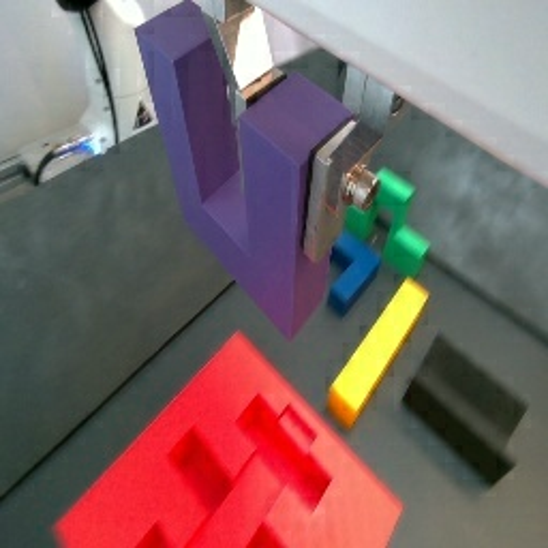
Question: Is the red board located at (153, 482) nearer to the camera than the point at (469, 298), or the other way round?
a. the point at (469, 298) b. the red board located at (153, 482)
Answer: b

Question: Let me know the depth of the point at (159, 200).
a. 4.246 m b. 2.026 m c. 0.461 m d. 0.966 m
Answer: c

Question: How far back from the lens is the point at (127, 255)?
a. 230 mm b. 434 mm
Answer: b

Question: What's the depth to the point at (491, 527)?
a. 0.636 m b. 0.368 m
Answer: b

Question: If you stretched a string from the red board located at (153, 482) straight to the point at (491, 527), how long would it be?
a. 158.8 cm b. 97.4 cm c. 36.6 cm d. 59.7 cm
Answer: c

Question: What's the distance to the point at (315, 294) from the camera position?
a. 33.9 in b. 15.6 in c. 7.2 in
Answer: c

